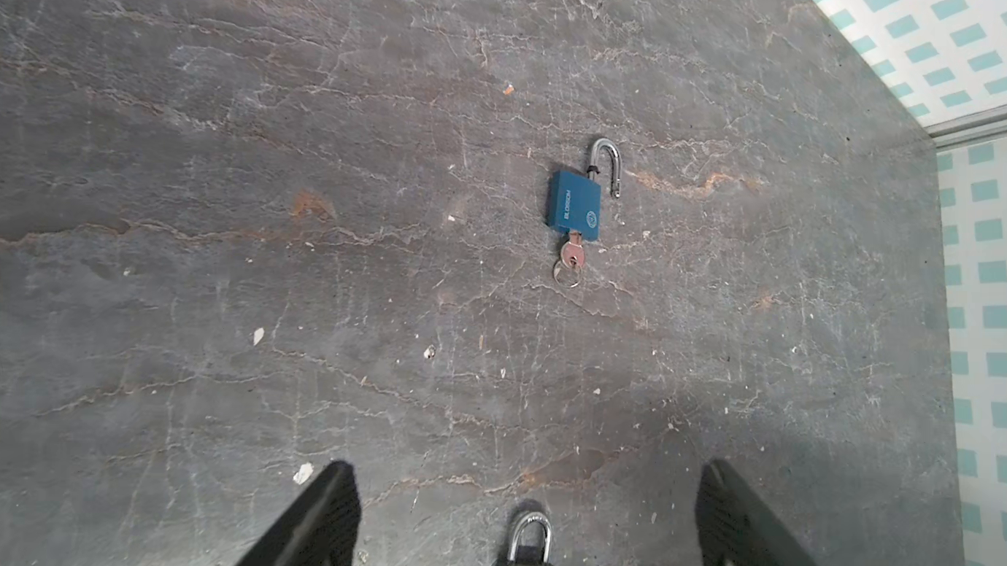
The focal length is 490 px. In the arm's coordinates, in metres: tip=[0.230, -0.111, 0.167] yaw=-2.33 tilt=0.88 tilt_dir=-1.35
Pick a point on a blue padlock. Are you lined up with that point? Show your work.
Blue padlock: pixel (573, 197)
Going straight down, the gripper lands at: (321, 403)
Gap right in the picture ≈ 0.139 m
Gap up in the picture ≈ 0.108 m
Picture right, in the arm's axes = (cos(yaw), sin(yaw)) = (cos(-2.33), sin(-2.33)) = (-0.688, -0.725)
Picture up, in the arm's axes = (-sin(yaw), cos(yaw)) = (0.725, -0.688)
Move = gap right × picture right + gap up × picture up = 0.139 × (-0.688, -0.725) + 0.108 × (0.725, -0.688) = (-0.017, -0.175) m
Target = tip + move = (0.230, -0.111) + (-0.017, -0.175) = (0.213, -0.286) m
Distance to move = √((-0.017)² + (-0.175)²) = 0.176 m
Lined up (within 0.02 m)? 0.176 ≥ 0.02, so no
